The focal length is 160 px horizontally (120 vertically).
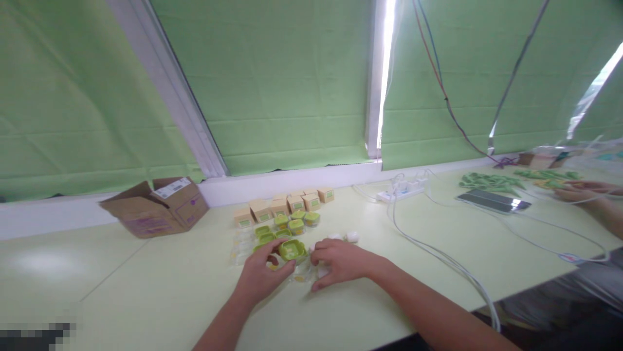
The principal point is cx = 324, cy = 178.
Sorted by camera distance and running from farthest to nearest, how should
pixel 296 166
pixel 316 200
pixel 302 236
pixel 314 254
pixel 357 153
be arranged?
pixel 357 153 → pixel 296 166 → pixel 316 200 → pixel 302 236 → pixel 314 254

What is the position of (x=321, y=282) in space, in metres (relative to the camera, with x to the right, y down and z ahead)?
(-0.005, 0.245, 0.281)

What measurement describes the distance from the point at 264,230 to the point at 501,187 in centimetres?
97.7

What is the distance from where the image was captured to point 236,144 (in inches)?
29.29

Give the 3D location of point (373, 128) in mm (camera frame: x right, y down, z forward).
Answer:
(244, -325, 790)

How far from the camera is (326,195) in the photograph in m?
0.650

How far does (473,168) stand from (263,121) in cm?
118.7

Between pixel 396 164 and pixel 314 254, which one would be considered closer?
pixel 314 254

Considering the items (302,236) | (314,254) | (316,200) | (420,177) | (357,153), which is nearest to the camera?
(314,254)

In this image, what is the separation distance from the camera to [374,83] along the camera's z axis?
685mm

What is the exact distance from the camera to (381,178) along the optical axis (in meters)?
0.823

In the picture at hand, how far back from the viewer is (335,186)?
0.768 meters

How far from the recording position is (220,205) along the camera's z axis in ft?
2.256

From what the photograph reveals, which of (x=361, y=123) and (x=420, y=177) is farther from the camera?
(x=361, y=123)

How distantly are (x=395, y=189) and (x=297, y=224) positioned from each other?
419 mm

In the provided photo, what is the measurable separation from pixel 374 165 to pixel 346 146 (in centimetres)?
20.0

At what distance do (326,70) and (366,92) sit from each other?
218mm

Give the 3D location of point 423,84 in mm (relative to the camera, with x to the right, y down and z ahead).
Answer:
(418, -527, 675)

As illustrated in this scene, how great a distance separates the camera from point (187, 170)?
721mm

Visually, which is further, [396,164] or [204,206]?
[396,164]

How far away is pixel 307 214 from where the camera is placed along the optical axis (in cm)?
52.1

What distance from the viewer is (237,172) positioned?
742 millimetres

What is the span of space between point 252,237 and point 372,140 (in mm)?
757
